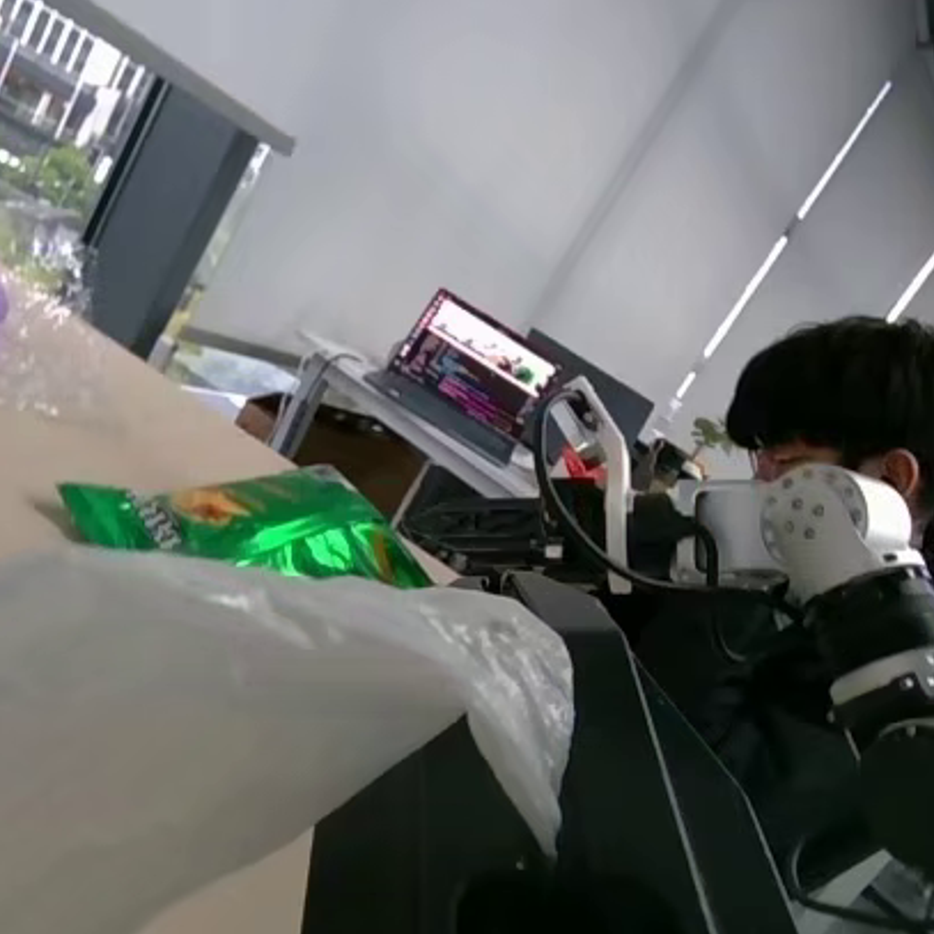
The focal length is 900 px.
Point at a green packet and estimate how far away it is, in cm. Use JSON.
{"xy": [297, 522], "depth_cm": 44.4}
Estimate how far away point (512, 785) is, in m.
0.06
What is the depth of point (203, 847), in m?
0.08
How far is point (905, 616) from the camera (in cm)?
38.8
